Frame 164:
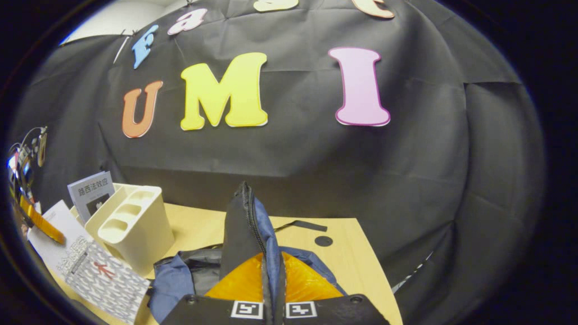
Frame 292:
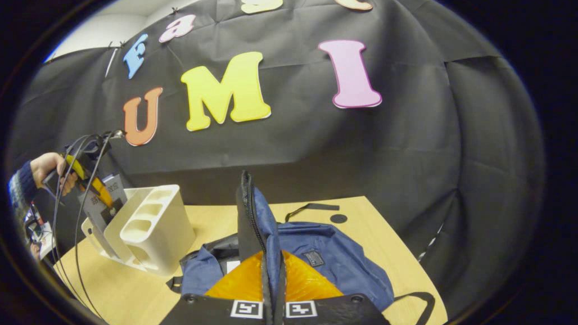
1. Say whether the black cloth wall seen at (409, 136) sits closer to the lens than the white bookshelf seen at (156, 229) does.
no
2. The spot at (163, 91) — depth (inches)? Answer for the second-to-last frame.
24.6 in
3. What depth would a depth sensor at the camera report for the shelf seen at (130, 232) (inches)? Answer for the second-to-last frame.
9.6 in
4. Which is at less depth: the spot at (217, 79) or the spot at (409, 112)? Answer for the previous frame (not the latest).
the spot at (409, 112)
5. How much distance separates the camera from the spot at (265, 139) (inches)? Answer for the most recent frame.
25.1 in
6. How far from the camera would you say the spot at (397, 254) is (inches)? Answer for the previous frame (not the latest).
22.3 in
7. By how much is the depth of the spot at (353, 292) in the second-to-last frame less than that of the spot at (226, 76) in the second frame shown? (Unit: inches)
12.6 in
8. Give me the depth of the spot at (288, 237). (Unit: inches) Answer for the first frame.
20.8 in
